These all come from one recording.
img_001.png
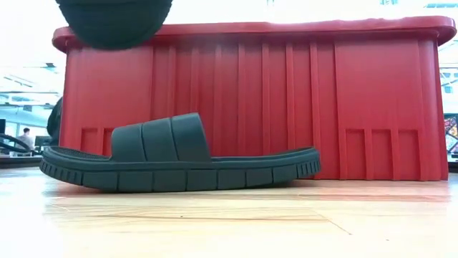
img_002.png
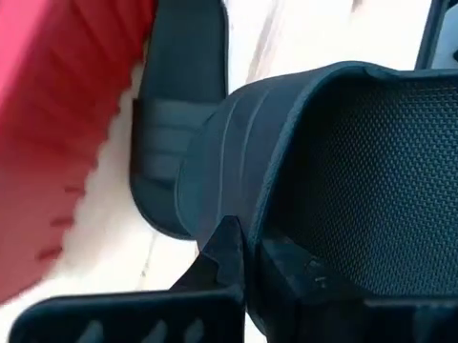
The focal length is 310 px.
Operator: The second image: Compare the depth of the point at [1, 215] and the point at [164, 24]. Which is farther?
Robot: The point at [164, 24] is further away.
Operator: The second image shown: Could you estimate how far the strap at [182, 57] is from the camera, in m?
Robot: 0.31 m, roughly.
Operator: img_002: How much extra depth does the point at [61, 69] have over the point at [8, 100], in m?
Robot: Around 0.04 m deeper.
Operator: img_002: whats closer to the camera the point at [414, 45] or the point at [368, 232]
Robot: The point at [368, 232] is the nearer one.
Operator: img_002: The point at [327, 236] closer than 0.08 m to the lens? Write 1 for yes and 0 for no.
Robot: 0
